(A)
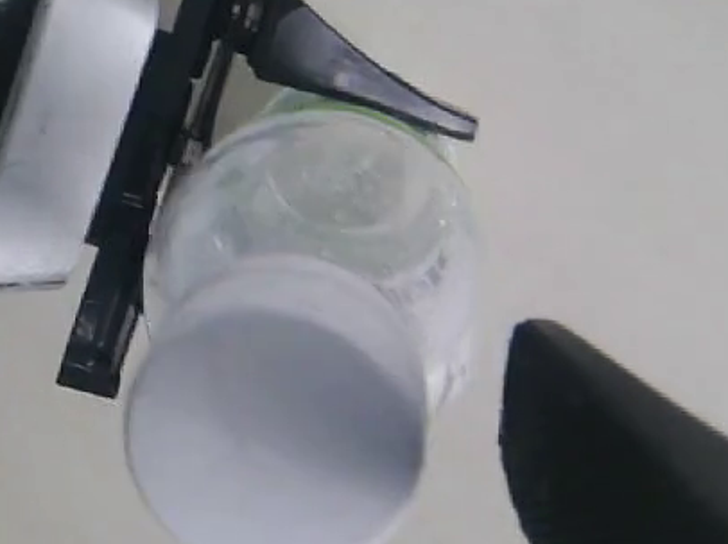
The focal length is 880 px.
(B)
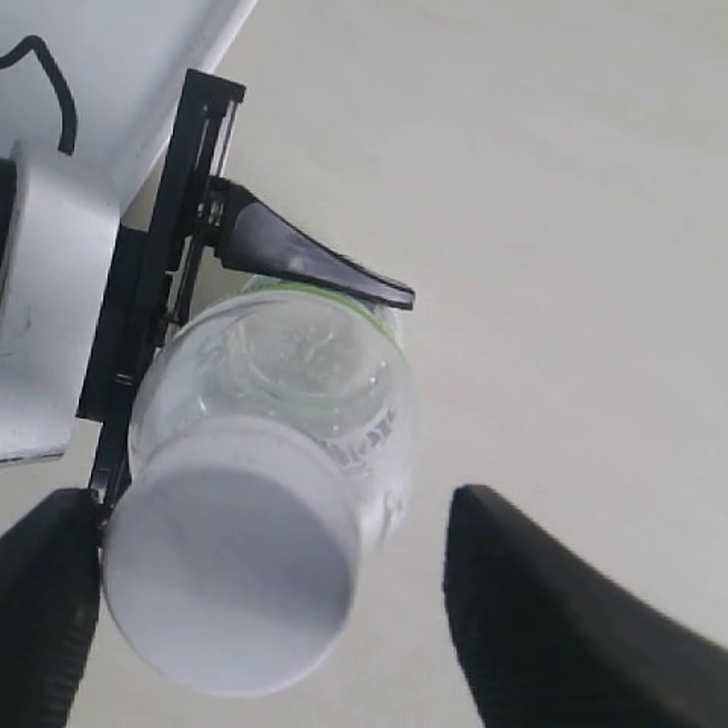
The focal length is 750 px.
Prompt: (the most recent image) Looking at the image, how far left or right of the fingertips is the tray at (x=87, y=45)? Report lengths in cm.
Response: Left by 8 centimetres.

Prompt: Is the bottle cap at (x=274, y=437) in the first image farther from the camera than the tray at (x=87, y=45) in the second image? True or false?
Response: False.

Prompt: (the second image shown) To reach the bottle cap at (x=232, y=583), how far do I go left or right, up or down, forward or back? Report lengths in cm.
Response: Left by 1 centimetre / down by 0 centimetres / back by 1 centimetre.

